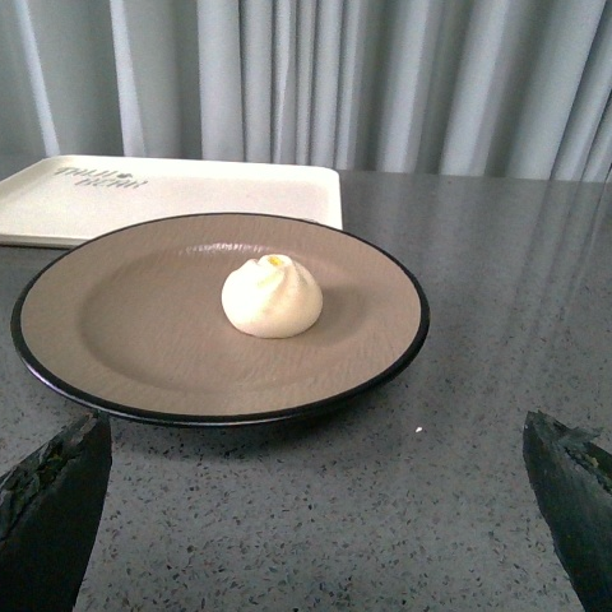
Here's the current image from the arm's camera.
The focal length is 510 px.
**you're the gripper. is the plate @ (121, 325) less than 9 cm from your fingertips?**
no

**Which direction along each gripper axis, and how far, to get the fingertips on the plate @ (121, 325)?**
left 9.2 cm, down 8.4 cm, forward 17.4 cm

